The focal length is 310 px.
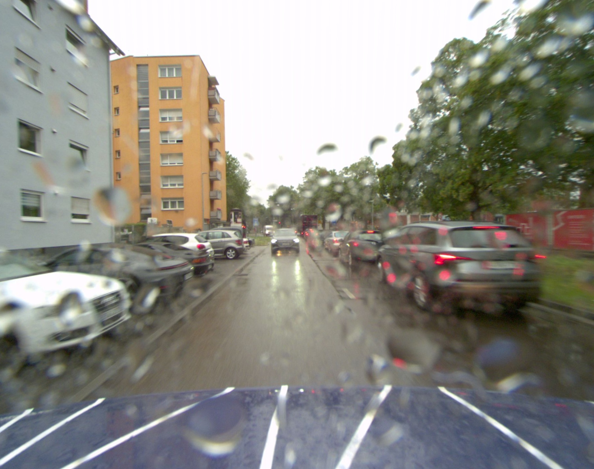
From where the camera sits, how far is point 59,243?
1345cm

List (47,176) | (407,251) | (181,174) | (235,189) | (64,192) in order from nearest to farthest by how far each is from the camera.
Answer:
(407,251), (47,176), (64,192), (181,174), (235,189)

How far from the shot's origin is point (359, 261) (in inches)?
469

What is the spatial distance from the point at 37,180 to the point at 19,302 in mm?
11813

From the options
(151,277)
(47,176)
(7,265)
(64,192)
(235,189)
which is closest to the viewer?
(7,265)

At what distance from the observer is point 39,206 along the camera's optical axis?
1249cm

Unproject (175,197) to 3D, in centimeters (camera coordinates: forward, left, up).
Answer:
(3749, 1530, 466)

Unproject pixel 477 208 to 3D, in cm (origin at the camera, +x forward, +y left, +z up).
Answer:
(2206, -1257, 180)

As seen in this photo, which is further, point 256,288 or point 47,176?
point 47,176

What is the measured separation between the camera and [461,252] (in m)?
4.92

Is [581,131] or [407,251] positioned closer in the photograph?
[407,251]

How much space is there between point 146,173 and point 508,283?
140 feet

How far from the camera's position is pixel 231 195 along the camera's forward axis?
5796cm

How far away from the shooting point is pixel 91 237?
15746 mm

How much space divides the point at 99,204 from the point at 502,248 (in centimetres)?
1832

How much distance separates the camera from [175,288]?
20.5ft

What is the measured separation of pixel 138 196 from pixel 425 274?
1549 inches

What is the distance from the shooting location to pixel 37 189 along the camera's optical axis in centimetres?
1227

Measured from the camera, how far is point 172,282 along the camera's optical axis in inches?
246

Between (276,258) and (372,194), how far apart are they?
1443 inches

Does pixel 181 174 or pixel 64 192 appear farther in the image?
pixel 181 174

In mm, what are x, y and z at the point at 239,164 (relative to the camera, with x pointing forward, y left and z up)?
(65796, 12580, 15258)

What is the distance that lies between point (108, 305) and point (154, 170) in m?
37.4
